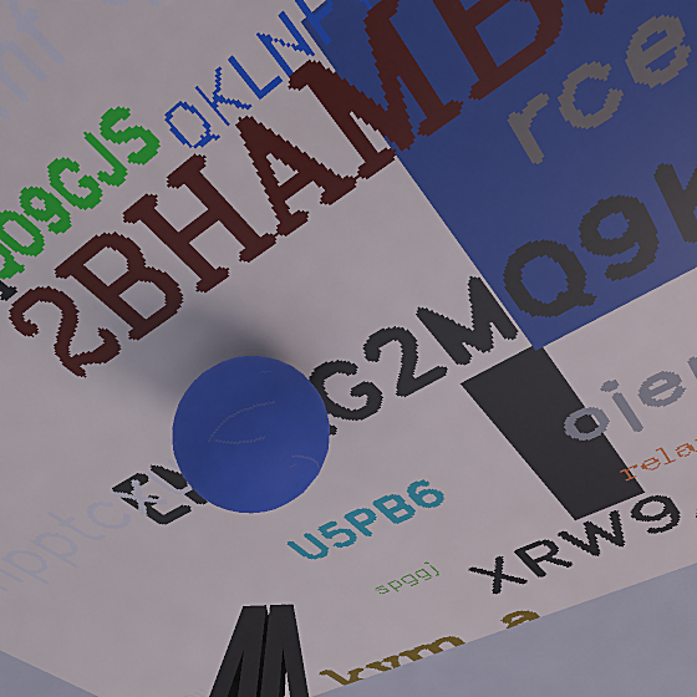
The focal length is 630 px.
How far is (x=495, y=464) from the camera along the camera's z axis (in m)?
0.20

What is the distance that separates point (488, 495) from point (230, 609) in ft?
0.38

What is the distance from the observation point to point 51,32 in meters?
0.12

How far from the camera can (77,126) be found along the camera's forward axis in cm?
13.5

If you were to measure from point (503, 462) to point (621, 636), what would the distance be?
0.12m

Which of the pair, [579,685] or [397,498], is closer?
[397,498]

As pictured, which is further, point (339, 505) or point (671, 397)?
point (339, 505)

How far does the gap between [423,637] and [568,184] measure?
199 millimetres

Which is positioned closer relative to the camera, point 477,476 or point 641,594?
point 477,476

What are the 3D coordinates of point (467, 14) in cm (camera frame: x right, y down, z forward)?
(2.3, -6.4, 12.2)

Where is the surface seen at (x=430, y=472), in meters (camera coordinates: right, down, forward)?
(0.026, 0.039, 0.201)

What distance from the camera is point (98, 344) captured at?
0.560 ft

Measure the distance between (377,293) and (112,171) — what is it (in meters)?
0.07

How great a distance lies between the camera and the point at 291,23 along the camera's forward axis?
0.403 ft

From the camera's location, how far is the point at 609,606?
250mm

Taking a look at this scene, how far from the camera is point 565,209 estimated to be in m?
0.15

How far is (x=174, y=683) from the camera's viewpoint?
288mm

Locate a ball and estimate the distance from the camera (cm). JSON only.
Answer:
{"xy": [250, 435], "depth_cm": 14.3}
